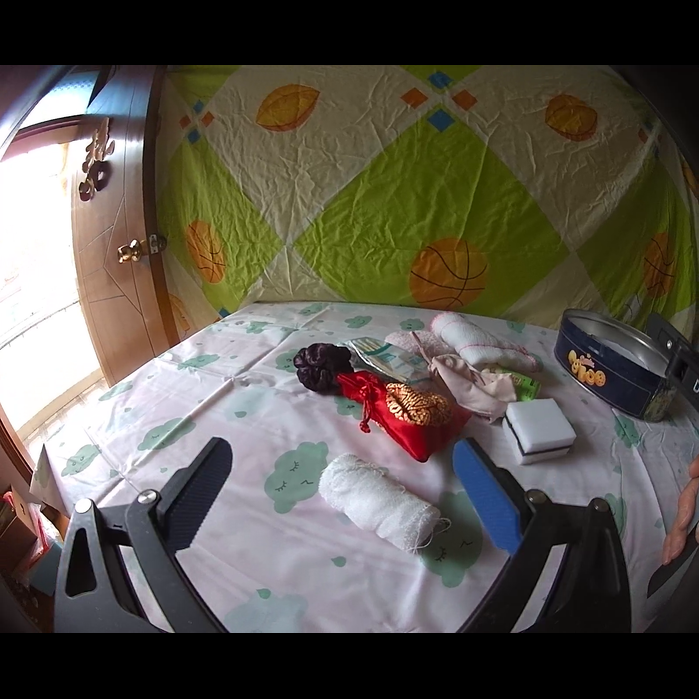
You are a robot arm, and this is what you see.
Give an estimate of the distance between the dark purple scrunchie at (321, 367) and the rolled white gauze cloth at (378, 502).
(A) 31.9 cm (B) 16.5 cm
B
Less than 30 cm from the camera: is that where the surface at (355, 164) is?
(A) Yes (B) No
B
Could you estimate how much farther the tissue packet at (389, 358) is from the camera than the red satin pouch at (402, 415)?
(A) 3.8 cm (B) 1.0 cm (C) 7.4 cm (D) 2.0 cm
C
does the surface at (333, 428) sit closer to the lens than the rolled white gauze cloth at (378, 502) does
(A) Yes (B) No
B
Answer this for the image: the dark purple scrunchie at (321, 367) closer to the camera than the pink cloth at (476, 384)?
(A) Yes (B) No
B
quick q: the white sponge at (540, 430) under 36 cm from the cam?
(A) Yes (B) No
A
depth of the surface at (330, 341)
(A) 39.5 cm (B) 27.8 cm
A
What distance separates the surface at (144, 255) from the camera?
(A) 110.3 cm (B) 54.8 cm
B
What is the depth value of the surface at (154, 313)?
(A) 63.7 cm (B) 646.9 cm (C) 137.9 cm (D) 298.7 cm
A
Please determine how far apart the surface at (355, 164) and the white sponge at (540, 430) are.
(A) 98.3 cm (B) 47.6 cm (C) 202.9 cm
B
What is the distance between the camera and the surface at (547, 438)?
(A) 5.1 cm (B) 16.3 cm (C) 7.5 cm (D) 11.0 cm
B
